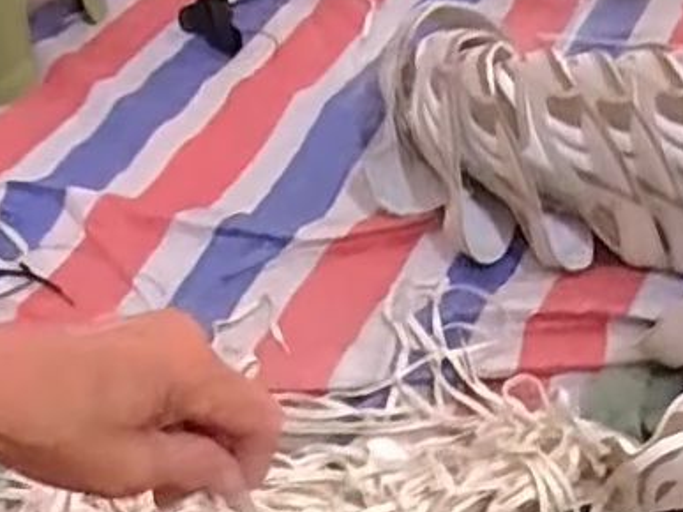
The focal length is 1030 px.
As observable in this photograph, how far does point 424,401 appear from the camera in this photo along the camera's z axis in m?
0.930

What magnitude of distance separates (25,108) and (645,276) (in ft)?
2.685

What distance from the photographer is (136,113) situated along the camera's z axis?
1.307m

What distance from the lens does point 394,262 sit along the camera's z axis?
1.075 metres

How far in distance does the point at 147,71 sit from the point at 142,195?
24.5 centimetres

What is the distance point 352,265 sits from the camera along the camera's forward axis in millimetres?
1078

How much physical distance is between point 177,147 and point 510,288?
1.463 feet

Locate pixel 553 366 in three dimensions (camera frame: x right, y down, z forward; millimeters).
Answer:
(201, 105, 974)

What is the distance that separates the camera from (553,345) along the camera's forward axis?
38.79 inches

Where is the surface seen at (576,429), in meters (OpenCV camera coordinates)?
(0.196, 0.145, 0.855)

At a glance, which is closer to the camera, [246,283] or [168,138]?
[246,283]

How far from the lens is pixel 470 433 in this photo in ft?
2.912

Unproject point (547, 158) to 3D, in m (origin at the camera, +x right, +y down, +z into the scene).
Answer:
(0.204, -0.096, 1.023)

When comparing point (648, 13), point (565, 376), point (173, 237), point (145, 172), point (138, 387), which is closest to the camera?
point (138, 387)

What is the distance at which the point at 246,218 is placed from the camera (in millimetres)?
1116

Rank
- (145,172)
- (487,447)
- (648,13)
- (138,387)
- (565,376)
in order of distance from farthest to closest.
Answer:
(648,13) > (145,172) > (565,376) > (487,447) > (138,387)

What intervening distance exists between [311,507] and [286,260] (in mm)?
333

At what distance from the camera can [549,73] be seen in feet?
3.469

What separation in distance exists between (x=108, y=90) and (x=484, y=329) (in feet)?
1.989

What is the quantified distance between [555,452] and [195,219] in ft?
1.565

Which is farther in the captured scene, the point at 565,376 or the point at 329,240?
the point at 329,240

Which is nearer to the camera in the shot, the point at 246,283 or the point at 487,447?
the point at 487,447

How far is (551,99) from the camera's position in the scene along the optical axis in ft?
3.388
